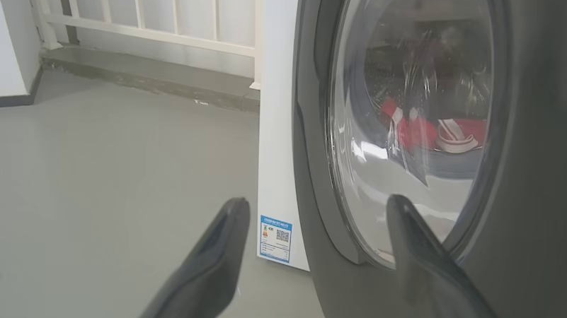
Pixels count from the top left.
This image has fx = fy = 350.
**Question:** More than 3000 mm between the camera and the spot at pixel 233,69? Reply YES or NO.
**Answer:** NO

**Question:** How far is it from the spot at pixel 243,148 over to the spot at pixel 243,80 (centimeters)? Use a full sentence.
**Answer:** The spot at pixel 243,148 and the spot at pixel 243,80 sit about 44.6 cm from each other.

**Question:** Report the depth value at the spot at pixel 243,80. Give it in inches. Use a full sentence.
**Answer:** Along the camera's viewing axis, the spot at pixel 243,80 is 59.5 in out.

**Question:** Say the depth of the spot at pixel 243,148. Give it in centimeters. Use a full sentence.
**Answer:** Measured from the camera, the spot at pixel 243,148 is 119.0 cm away.

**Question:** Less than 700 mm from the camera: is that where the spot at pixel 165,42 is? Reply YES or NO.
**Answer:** NO

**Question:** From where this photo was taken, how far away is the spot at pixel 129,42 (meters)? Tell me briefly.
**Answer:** The spot at pixel 129,42 sits 1.611 m from the camera.

